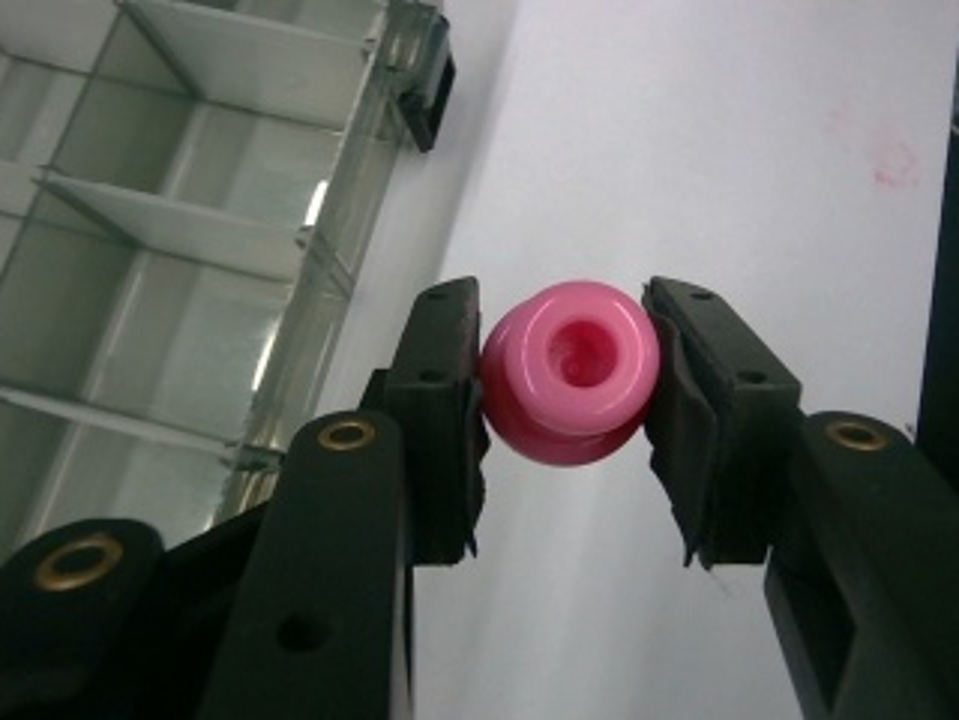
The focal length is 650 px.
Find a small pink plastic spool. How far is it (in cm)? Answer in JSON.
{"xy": [567, 370], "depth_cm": 9.3}
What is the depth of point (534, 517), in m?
0.17
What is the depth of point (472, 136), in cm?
19.2
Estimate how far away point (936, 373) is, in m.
0.23
